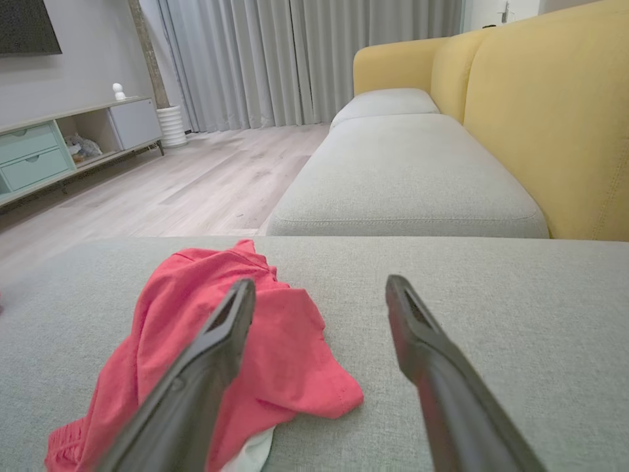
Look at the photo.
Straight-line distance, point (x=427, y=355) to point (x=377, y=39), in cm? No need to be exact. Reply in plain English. roughly 382cm
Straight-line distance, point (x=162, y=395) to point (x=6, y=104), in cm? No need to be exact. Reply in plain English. roughly 297cm
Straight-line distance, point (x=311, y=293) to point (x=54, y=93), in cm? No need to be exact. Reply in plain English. roughly 301cm
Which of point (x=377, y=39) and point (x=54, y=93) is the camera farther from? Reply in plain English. I'd go with point (x=377, y=39).
